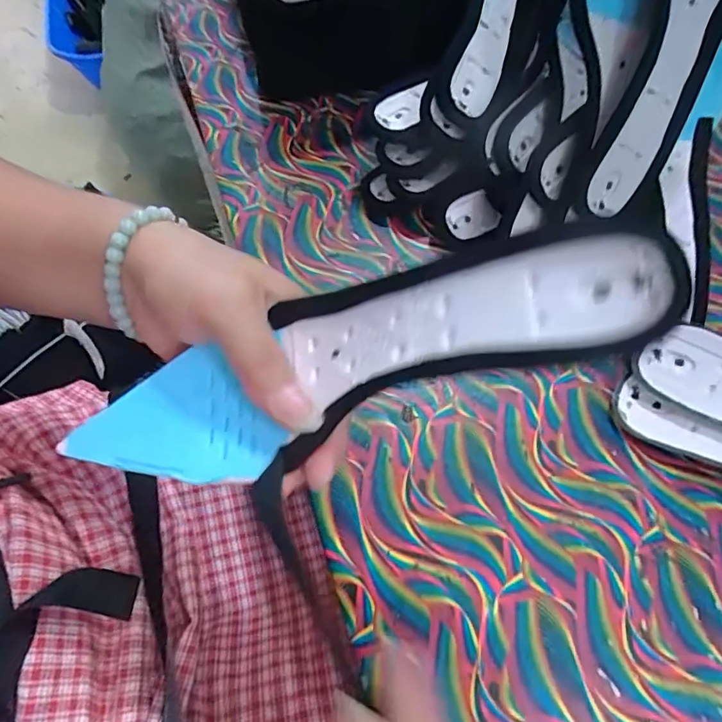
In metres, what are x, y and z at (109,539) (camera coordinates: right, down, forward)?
(-0.160, 0.114, 0.327)

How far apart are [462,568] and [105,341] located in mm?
789

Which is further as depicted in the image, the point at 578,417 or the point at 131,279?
the point at 578,417

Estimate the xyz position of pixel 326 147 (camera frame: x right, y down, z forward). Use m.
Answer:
(-0.029, -0.179, 0.429)

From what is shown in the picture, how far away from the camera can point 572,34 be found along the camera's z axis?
1.132 ft

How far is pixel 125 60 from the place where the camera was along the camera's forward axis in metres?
1.197

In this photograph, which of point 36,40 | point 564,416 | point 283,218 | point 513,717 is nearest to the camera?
point 513,717

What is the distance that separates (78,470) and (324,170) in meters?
0.294

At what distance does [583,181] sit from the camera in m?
0.330

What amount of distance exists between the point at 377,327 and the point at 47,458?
0.951 ft

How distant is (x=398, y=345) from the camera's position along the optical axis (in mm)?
197

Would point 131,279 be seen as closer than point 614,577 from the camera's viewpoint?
Yes

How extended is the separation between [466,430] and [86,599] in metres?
0.231

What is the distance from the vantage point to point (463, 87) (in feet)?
1.162

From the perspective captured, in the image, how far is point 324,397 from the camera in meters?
0.212

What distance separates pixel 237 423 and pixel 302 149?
0.956 ft

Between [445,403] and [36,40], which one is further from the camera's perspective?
[36,40]

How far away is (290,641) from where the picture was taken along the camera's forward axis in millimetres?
341

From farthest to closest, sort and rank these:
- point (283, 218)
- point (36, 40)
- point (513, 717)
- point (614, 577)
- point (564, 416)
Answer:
point (36, 40) > point (283, 218) > point (564, 416) > point (614, 577) > point (513, 717)

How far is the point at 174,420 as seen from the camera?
22.5 centimetres

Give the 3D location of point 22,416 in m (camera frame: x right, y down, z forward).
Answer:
(-0.251, 0.041, 0.379)

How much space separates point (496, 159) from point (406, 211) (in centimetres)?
7.7

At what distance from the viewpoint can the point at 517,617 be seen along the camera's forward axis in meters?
0.256
